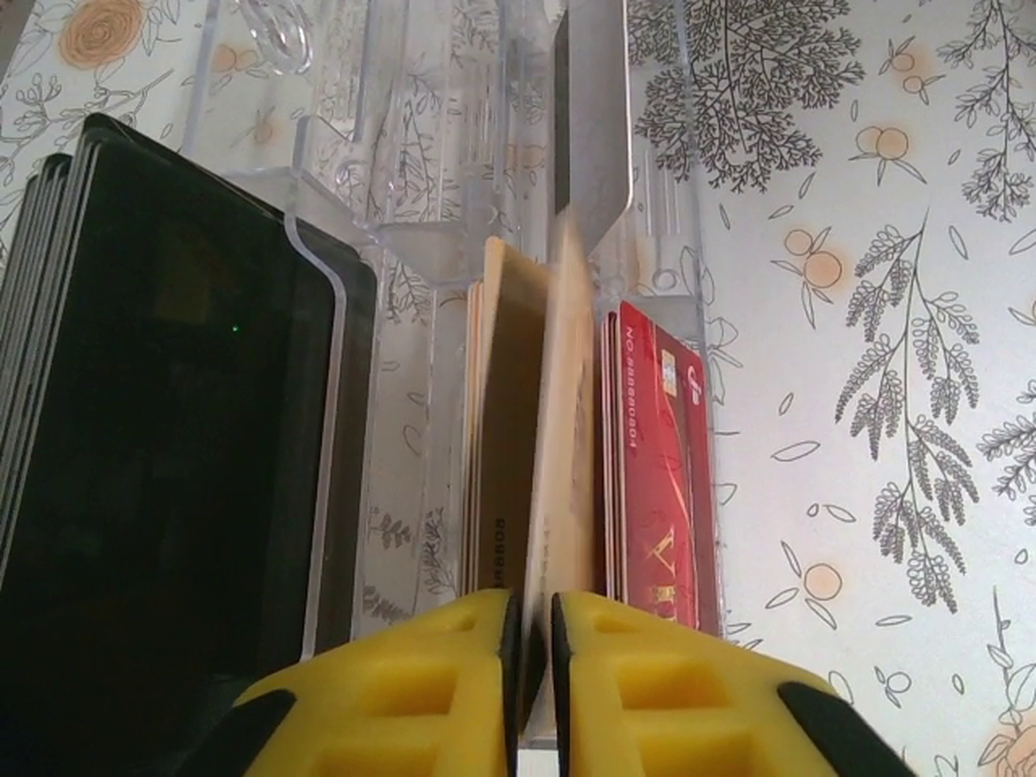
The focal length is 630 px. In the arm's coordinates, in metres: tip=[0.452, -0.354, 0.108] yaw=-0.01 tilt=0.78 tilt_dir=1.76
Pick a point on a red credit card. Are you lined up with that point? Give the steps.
Red credit card: at (659, 371)
Where the gripper would land if lowered straight down: (535, 620)
Gap right in the picture ≈ 0.021 m
Gap up in the picture ≈ 0.053 m
Picture right, in the arm's axes = (cos(yaw), sin(yaw)) = (cos(-0.01), sin(-0.01)) = (1.000, -0.010)
Picture up, in the arm's axes = (-sin(yaw), cos(yaw)) = (0.010, 1.000)
Move = gap right × picture right + gap up × picture up = 0.021 × (1.000, -0.010) + 0.053 × (0.010, 1.000) = (0.022, 0.053) m
New position = tip + move = (0.452, -0.354) + (0.022, 0.053) = (0.474, -0.301) m
Length of the move = √(0.022² + 0.053²) = 0.057 m
Lined up (within 0.02 m)? 0.057 ≥ 0.02, so no
